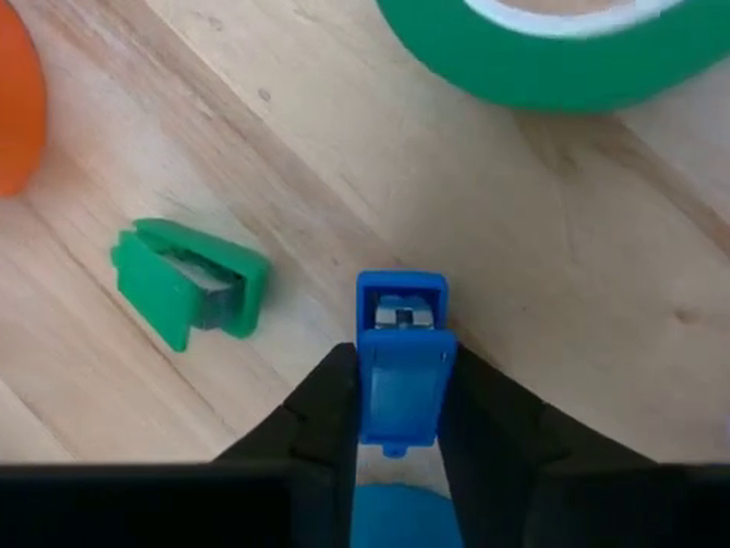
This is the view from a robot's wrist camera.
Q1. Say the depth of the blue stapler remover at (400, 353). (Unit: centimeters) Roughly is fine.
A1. 9 cm

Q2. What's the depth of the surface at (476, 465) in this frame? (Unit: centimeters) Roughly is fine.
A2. 8 cm

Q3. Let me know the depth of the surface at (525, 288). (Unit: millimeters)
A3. 104 mm

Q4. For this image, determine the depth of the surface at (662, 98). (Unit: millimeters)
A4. 86 mm

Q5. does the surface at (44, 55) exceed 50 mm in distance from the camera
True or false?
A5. true

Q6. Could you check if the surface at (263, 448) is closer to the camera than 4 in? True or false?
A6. true

